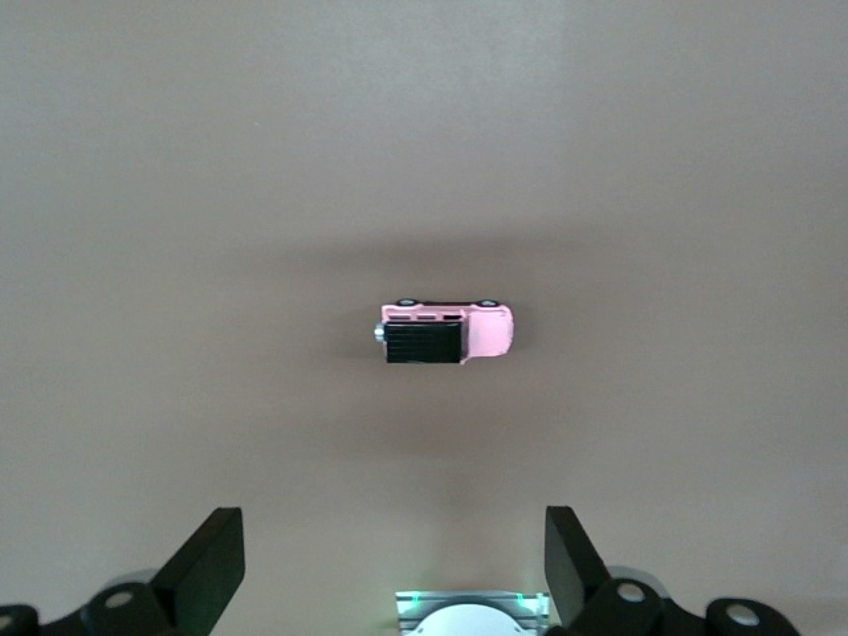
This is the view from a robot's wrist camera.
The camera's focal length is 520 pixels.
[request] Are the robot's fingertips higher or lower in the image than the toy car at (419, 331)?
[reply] lower
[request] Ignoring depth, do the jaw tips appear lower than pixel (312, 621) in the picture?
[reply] no
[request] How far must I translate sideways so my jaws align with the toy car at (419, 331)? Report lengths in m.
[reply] right 0.002
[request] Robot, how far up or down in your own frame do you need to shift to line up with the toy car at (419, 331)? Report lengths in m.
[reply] up 0.028
